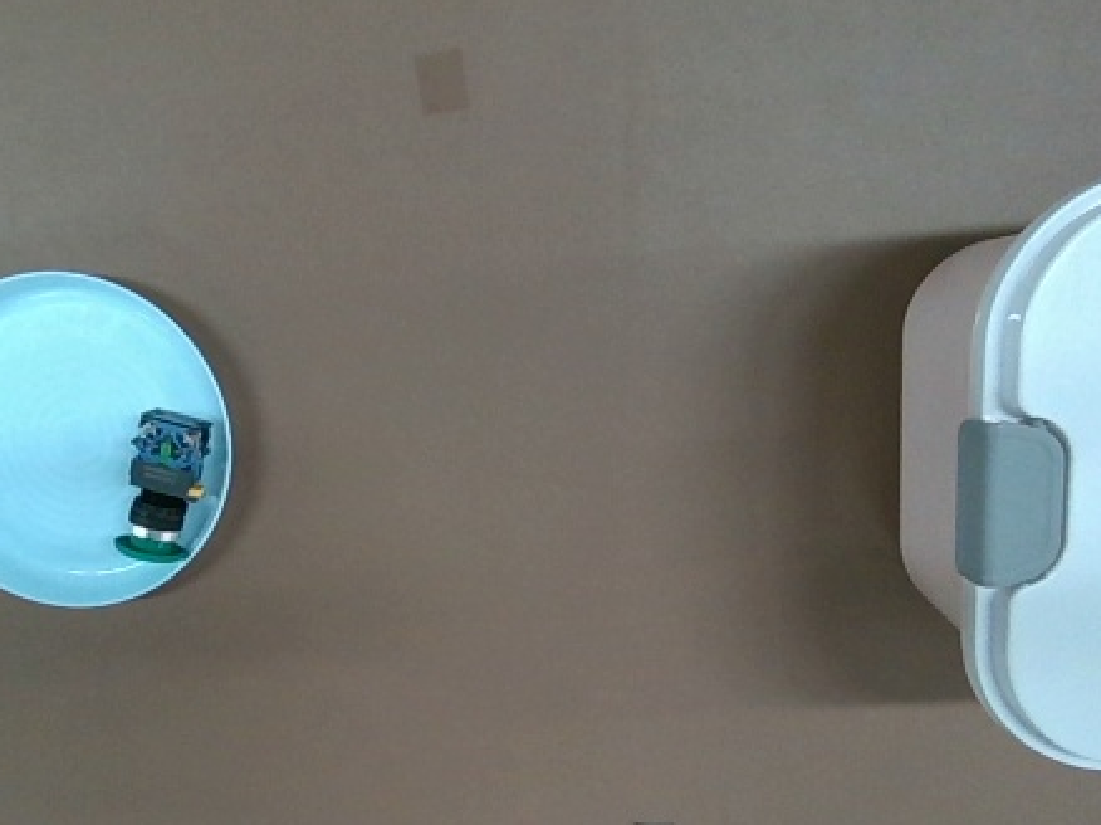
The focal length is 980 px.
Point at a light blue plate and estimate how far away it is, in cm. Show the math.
Position in the image: (31, 386)
Edge pixels: (65, 272), (65, 604)
Size in pixels = 604 - 272 = 332 px
Physical size ~ 18.5 cm
Depth = focal length * physical size / size in pixels = 980 * 18.5 / 332 = 54.6 cm
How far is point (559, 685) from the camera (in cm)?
55.8
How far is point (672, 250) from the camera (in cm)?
50.3
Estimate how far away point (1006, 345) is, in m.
0.357
